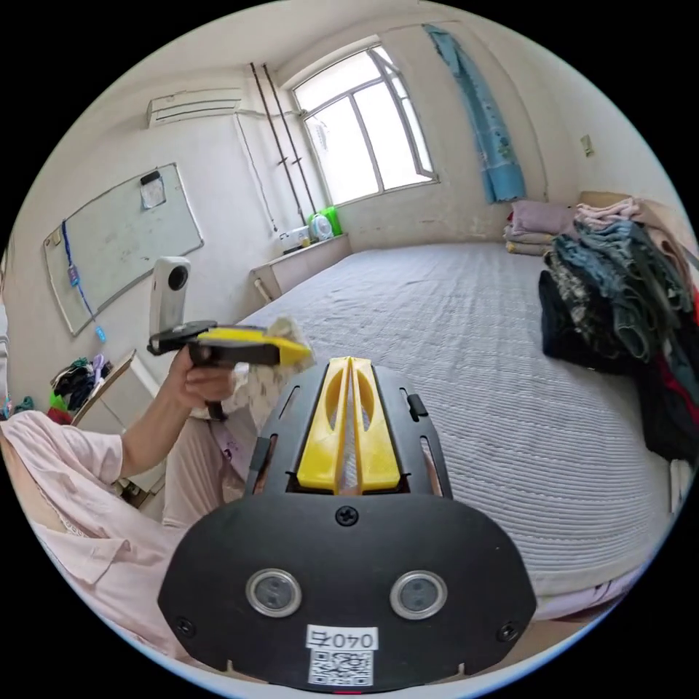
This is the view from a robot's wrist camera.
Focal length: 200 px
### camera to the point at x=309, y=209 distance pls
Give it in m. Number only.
1.87

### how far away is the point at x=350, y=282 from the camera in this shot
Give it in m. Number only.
1.24

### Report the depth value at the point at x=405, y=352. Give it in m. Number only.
0.55

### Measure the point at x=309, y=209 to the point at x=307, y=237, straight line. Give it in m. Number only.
0.41

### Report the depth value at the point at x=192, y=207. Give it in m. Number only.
1.08

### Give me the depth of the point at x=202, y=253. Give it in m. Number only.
1.27

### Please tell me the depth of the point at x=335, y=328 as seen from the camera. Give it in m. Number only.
0.79

